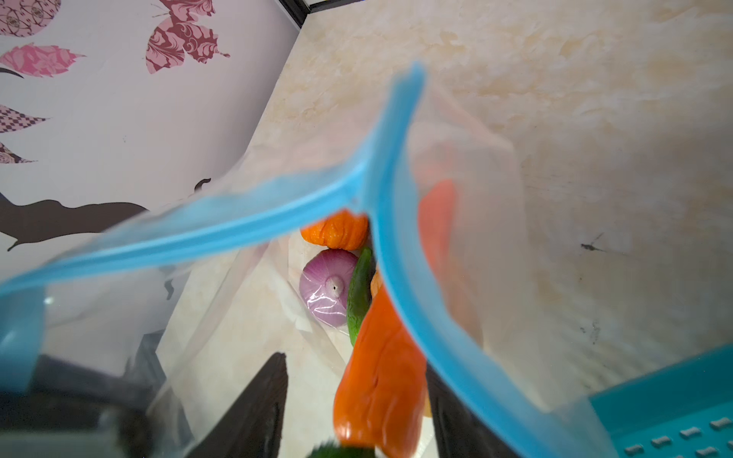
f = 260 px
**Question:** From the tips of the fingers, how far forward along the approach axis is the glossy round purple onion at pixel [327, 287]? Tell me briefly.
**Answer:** 12.3 centimeters more.

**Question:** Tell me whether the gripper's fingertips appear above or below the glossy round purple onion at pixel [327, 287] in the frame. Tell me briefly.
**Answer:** In the frame, the gripper's fingertips are below the glossy round purple onion at pixel [327, 287].

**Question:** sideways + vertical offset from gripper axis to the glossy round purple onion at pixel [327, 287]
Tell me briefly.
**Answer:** The gripper should go 2.4 centimeters left and 7.3 centimeters down.

